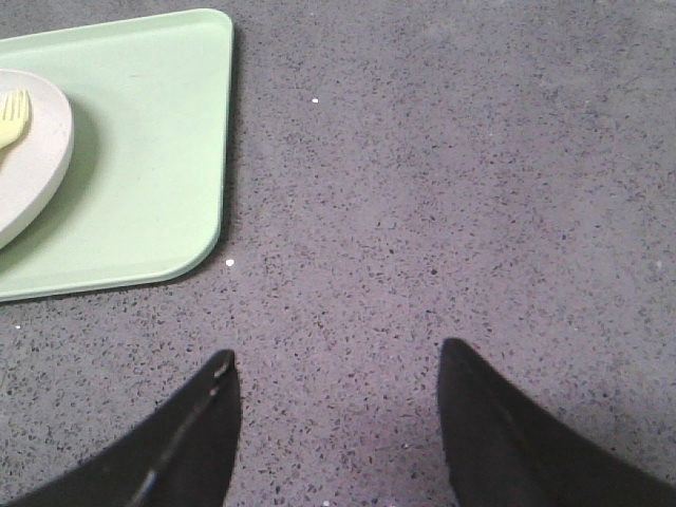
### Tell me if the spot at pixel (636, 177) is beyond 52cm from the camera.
no

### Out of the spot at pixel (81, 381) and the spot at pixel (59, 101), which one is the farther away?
the spot at pixel (59, 101)

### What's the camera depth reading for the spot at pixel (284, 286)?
about 28.6cm

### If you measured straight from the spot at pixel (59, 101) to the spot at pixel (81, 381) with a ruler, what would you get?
about 22.0cm

